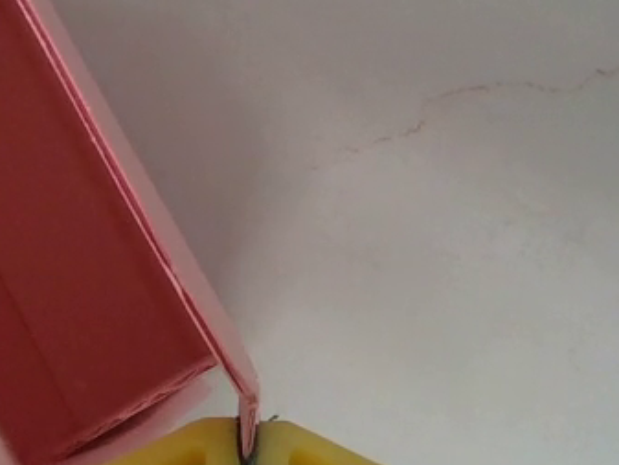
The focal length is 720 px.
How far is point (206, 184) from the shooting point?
21.5 centimetres

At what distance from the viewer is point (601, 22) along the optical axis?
205mm

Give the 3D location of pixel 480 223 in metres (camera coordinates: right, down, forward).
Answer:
(0.047, -0.003, 0.207)

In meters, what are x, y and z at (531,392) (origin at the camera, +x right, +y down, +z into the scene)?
(0.060, 0.043, 0.205)

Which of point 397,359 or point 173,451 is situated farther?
point 397,359

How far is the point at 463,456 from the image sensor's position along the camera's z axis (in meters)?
0.206

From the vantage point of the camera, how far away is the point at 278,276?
21.2cm

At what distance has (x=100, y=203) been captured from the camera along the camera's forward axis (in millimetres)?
204

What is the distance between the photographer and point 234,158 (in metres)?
0.214

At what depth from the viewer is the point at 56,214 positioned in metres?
0.204

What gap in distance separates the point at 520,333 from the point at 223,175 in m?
0.095

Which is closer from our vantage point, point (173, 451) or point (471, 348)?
point (173, 451)

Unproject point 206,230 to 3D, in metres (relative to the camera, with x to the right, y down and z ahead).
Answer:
(-0.031, -0.001, 0.214)

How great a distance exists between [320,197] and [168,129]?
0.051 meters

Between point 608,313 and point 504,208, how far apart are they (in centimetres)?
3.9

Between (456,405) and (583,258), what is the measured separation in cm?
5.3

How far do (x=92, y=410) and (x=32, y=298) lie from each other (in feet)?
0.120

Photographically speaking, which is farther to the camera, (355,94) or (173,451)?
(355,94)

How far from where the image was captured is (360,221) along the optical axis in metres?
0.210

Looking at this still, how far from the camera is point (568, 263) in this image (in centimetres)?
20.5

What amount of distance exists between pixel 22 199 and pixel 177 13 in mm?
73
